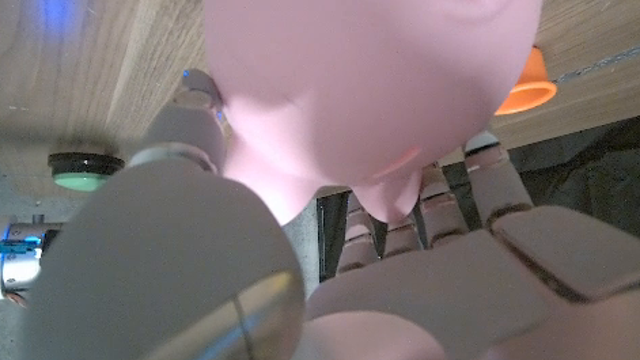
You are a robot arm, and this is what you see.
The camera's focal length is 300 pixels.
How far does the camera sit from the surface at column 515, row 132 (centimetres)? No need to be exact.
44 cm
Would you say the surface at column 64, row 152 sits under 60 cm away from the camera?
Yes
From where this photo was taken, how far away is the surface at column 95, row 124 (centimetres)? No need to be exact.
32 cm
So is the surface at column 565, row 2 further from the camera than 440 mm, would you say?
No
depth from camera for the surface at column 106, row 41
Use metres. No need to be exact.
0.21 m
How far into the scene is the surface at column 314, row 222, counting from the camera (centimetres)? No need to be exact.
114 cm
